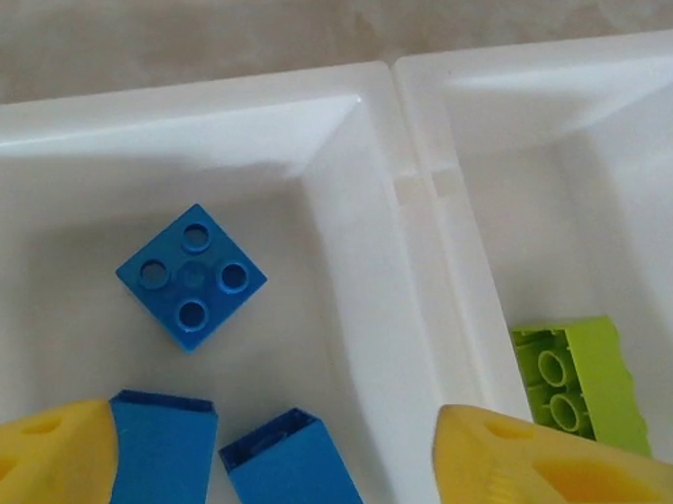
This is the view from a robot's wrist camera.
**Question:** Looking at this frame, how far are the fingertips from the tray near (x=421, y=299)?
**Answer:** 5.0 cm

